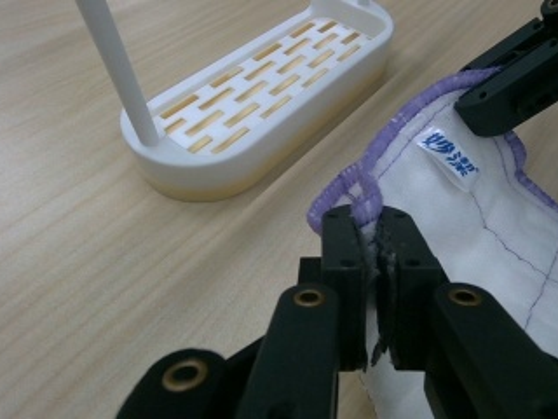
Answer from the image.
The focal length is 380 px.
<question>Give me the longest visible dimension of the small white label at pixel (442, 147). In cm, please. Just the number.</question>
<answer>2.5</answer>
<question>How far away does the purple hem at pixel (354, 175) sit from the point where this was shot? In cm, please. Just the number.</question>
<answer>11.9</answer>
